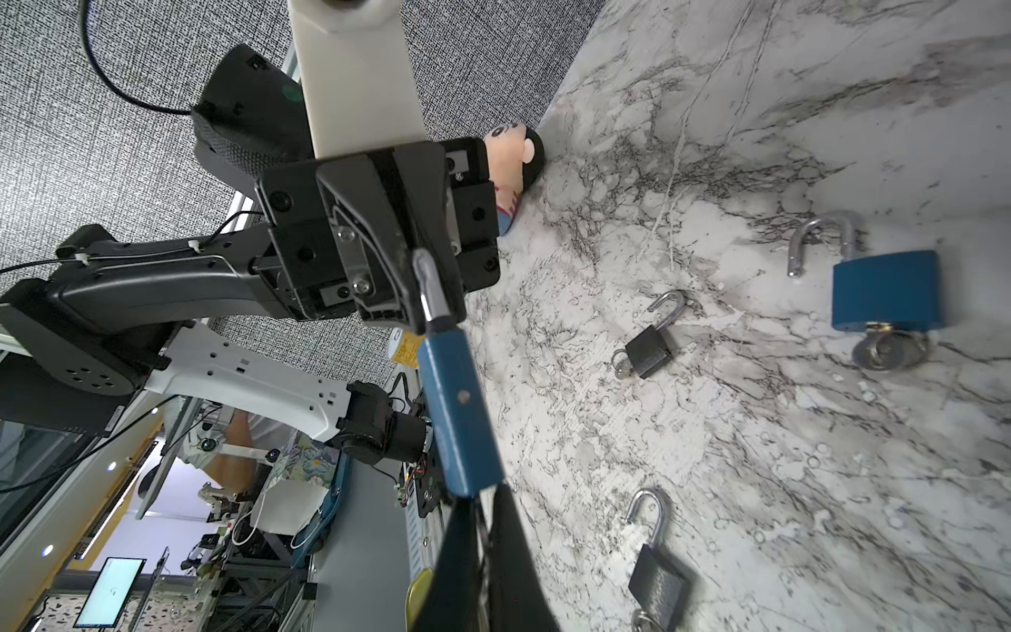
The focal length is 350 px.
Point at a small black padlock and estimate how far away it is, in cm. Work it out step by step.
Location: (647, 352)
Edge pixels: (636, 372), (682, 294)
Size in the image = √((682 − 636)² + (372 − 294)²) = 91 px
Physical size ≈ 6.9 cm
Depth = focal length × physical size / size in the image = 350 × 6.9 / 91 = 26.5 cm
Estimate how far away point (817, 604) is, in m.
0.17
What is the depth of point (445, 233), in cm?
10.9
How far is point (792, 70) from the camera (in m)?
0.27
